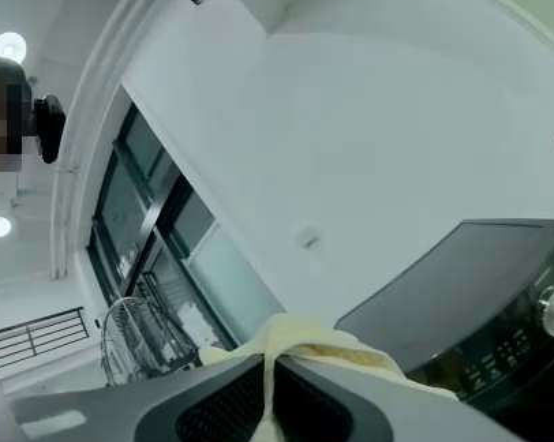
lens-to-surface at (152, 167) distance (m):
2.47
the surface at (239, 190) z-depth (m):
1.27
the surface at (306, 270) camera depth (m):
1.08
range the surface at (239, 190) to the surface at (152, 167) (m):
1.91
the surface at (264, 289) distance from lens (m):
1.60
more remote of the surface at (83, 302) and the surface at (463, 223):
surface at (83, 302)
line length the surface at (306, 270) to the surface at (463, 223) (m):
0.75
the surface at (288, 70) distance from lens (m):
1.12
